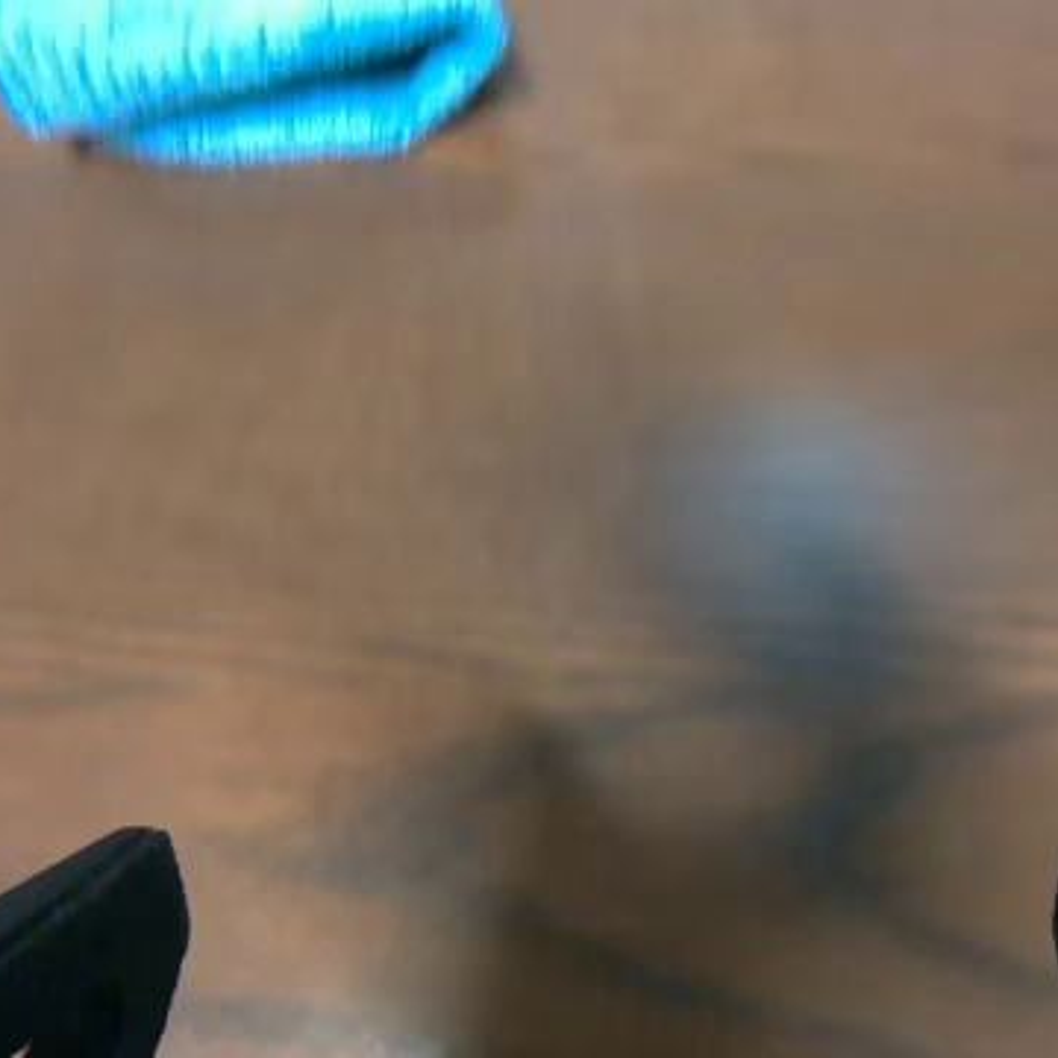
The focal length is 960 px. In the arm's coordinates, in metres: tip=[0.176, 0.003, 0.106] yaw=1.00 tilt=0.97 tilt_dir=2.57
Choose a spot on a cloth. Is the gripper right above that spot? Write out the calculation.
Cloth: at (195, 83)
Spot straight below the gripper: (604, 974)
Error right in the image ≈ -0.123 m
Error up in the image ≈ 0.240 m
Image right, in the arm's axes = (cos(yaw), sin(yaw)) = (cos(1.00), sin(1.00)) = (0.540, 0.841)
Image up, in the arm's axes = (-sin(yaw), cos(yaw)) = (-0.841, 0.540)
Move = error right × image right + error up × image up = -0.123 × (0.540, 0.841) + 0.240 × (-0.841, 0.540) = (-0.268, 0.026) m
Target = tip + move = (0.176, 0.003) + (-0.268, 0.026) = (-0.092, 0.029) m
Length of the move = √((-0.268)² + 0.026²) = 0.269 m
Lined up (within 0.02 m)? 0.269 ≥ 0.02, so no
